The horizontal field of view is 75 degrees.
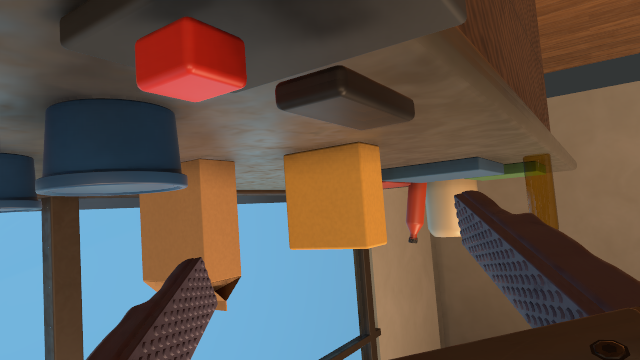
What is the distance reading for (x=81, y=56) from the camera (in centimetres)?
21.6

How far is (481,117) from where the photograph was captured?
45.4cm

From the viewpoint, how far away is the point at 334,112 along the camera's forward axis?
0.487 feet

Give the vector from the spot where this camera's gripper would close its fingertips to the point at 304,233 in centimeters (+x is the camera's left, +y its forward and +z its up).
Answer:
(2.7, 41.0, -4.5)

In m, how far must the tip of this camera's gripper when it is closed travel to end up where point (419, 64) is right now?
0.146

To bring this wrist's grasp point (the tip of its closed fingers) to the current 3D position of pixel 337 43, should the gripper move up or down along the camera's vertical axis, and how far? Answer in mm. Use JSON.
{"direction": "up", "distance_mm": 92}

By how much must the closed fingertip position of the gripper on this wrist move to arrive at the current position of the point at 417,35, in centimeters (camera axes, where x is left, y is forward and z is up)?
(-3.8, 0.3, 9.5)

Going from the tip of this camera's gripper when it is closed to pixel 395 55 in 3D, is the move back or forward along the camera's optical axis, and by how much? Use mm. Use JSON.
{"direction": "forward", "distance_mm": 65}

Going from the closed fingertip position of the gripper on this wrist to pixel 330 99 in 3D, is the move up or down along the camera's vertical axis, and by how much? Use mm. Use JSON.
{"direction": "up", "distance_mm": 56}

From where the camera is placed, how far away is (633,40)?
287.6 cm

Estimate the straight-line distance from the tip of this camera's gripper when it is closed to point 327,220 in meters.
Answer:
0.390

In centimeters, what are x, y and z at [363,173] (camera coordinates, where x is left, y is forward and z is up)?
(-5.7, 54.7, 0.8)

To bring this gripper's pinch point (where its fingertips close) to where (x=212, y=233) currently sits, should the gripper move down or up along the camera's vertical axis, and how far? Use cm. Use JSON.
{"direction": "down", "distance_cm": 4.5}

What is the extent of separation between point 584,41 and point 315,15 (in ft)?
10.893

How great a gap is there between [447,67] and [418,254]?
118.68 inches

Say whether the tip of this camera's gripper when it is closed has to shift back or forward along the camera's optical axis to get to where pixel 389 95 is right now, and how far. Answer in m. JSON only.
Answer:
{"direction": "back", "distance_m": 0.030}

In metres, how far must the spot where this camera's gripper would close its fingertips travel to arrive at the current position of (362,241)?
0.366

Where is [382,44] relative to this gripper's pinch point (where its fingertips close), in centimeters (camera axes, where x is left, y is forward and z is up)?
(-2.4, 1.0, 9.3)

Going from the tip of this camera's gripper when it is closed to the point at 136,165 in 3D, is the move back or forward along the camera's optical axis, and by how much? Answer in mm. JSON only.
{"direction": "forward", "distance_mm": 106}

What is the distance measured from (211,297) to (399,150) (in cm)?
52.9
